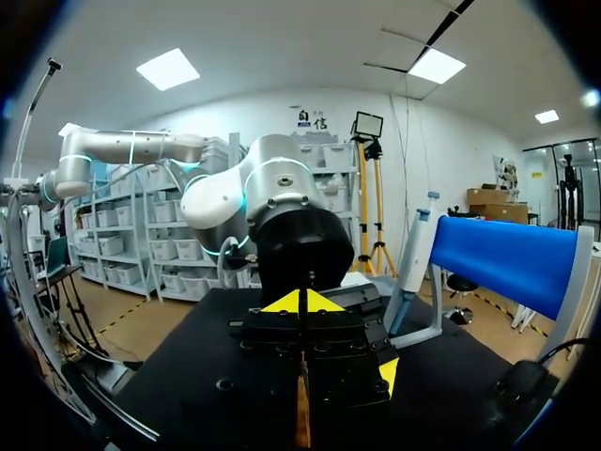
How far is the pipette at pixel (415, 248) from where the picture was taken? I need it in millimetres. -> 241 mm or so.
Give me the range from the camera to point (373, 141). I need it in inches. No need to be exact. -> I'd say 70 in.
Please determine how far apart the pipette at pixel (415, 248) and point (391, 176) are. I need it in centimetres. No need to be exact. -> Roughly 238 cm in a straight line.
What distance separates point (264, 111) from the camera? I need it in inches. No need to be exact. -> About 88 in.
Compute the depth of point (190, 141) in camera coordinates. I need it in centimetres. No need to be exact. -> It's about 50 cm away.
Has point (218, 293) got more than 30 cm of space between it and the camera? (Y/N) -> Y
